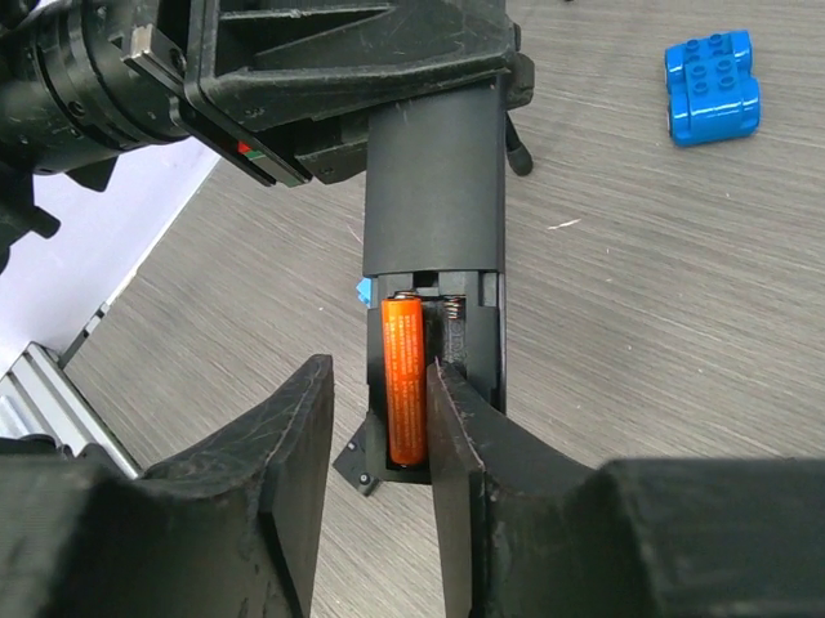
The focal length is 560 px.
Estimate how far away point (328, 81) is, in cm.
14.4
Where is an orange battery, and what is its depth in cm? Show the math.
Position in the image: (404, 321)
Edge pixels: (401, 299), (409, 465)
Size in pixels = sqrt((409 - 401)^2 + (465 - 299)^2) = 166 px
Actual size: about 4.0 cm
Depth = focal length * actual size / size in pixels = 560 * 4.0 / 166 = 13.5 cm
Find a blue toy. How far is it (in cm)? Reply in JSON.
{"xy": [707, 63], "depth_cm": 40.1}
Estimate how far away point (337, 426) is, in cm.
44.8
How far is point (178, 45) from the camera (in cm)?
15.9
